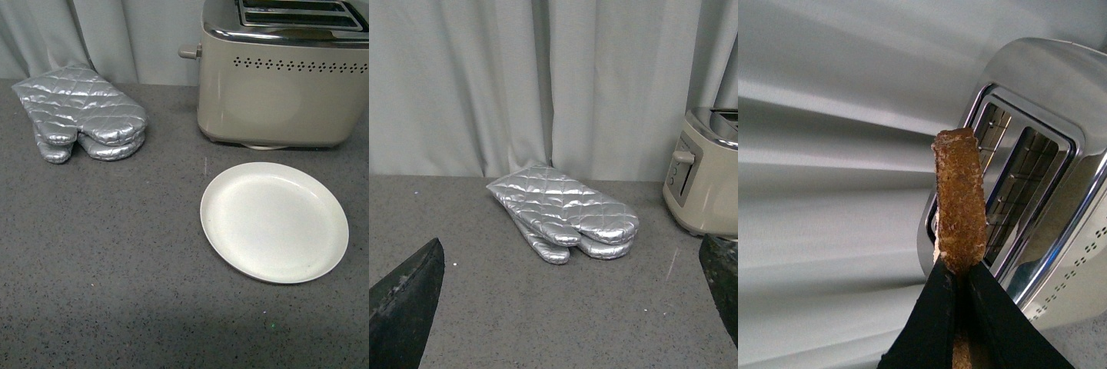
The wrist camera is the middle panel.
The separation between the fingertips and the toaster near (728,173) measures 17.4 in.
